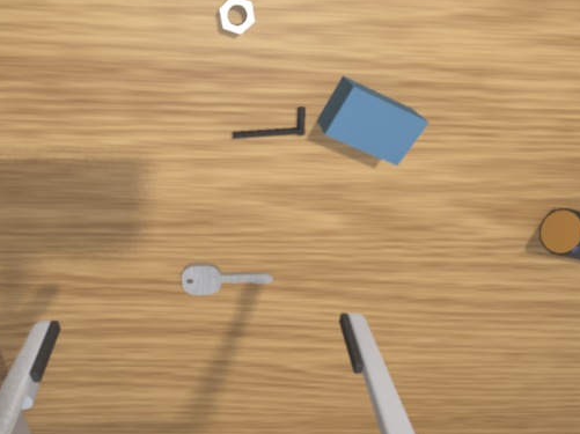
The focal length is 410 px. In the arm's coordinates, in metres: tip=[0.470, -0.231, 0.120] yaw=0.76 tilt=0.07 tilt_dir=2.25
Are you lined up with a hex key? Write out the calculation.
Hex key: pixel (276, 131)
Going straight down, the gripper lands at: (206, 191)
Gap right in the image ~ 0.034 m
Gap up in the image ~ 0.035 m
Image right, in the arm's axes = (cos(yaw), sin(yaw)) = (cos(0.76), sin(0.76)) = (0.725, 0.689)
Image up, in the arm's axes = (-sin(yaw), cos(yaw)) = (-0.689, 0.725)
Move = gap right * image right + gap up * image up = 0.034 * (0.725, 0.689) + 0.035 * (-0.689, 0.725) = (0.001, 0.049) m
New position = tip + move = (0.470, -0.231) + (0.001, 0.049) = (0.471, -0.182) m
Distance to move = sqrt(0.001**2 + 0.049**2) = 0.049 m
Lined up (within 0.02 m)? 0.049 >= 0.02, so no
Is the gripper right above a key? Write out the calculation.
Key: pixel (213, 278)
Going straight down, the gripper lands at: (206, 191)
Gap right in the image ~ 0.001 m
Gap up in the image ~ -0.059 m
Image right, in the arm's axes = (cos(yaw), sin(yaw)) = (cos(0.76), sin(0.76)) = (0.725, 0.689)
Image up, in the arm's axes = (-sin(yaw), cos(yaw)) = (-0.689, 0.725)
Move = gap right * image right + gap up * image up = 0.001 * (0.725, 0.689) + (-0.059) * (-0.689, 0.725) = (0.041, -0.042) m
New position = tip + move = (0.470, -0.231) + (0.041, -0.042) = (0.511, -0.273) m
Distance to move = sqrt(0.041**2 + (-0.042)**2) = 0.059 m
Lined up (within 0.02 m)? 0.059 >= 0.02, so no
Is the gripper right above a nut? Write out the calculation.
Nut: pixel (240, 26)
Going straight down, the gripper lands at: (206, 191)
Gap right in the image ~ 0.018 m
Gap up in the image ~ 0.084 m
Image right, in the arm's axes = (cos(yaw), sin(yaw)) = (cos(0.76), sin(0.76)) = (0.725, 0.689)
Image up, in the arm's axes = (-sin(yaw), cos(yaw)) = (-0.689, 0.725)
Move = gap right * image right + gap up * image up = 0.018 * (0.725, 0.689) + 0.084 * (-0.689, 0.725) = (-0.045, 0.073) m
New position = tip + move = (0.470, -0.231) + (-0.045, 0.073) = (0.425, -0.158) m
Distance to move = sqrt((-0.045)**2 + 0.073**2) = 0.086 m
Lined up (within 0.02 m)? 0.086 >= 0.02, so no
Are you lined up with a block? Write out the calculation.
Block: pixel (371, 122)
Going straight down, the gripper lands at: (206, 191)
Gap right in the image ~ 0.075 m
Gap up in the image ~ 0.044 m
Image right, in the arm's axes = (cos(yaw), sin(yaw)) = (cos(0.76), sin(0.76)) = (0.725, 0.689)
Image up, in the arm's axes = (-sin(yaw), cos(yaw)) = (-0.689, 0.725)
Move = gap right * image right + gap up * image up = 0.075 * (0.725, 0.689) + 0.044 * (-0.689, 0.725) = (0.024, 0.084) m
New position = tip + move = (0.470, -0.231) + (0.024, 0.084) = (0.494, -0.147) m
Distance to move = sqrt(0.024**2 + 0.084**2) = 0.087 m
Lined up (within 0.02 m)? 0.087 >= 0.02, so no
